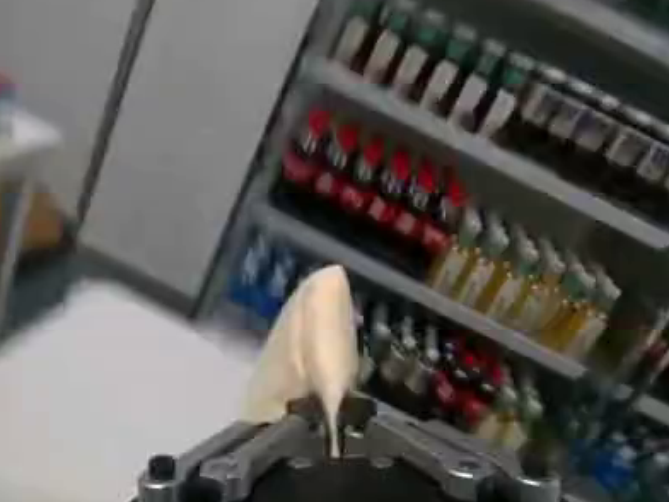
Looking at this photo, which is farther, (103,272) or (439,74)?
(103,272)

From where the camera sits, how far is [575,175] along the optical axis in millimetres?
1322

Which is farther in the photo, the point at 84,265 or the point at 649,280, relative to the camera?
the point at 84,265

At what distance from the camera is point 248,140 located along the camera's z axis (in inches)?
75.69

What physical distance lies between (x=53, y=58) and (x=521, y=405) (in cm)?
184.5

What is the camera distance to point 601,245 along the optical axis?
5.249 feet

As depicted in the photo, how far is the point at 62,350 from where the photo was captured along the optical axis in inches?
19.87

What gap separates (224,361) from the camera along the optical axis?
0.612 meters

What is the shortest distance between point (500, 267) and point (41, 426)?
113.0 cm

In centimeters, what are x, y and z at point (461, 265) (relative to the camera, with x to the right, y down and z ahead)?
(29.7, 3.5, 135.1)

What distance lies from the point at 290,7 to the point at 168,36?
0.420 meters

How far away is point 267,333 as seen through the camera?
141.8 centimetres

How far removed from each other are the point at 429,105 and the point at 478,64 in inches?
5.29

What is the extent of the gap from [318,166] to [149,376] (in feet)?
2.842

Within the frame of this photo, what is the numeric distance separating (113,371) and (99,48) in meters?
1.688

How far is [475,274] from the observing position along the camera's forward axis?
1.350 meters

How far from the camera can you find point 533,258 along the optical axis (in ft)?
4.419

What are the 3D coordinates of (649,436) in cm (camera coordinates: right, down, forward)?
(82.6, 48.9, 151.7)

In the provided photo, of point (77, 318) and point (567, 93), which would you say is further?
point (567, 93)

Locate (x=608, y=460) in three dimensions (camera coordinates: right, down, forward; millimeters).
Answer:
(682, 523, 1432)

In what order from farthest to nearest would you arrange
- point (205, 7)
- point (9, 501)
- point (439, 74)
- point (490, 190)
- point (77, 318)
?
point (205, 7) → point (490, 190) → point (439, 74) → point (77, 318) → point (9, 501)

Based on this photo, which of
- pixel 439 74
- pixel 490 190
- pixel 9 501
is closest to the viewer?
pixel 9 501

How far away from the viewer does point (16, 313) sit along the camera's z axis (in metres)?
1.650
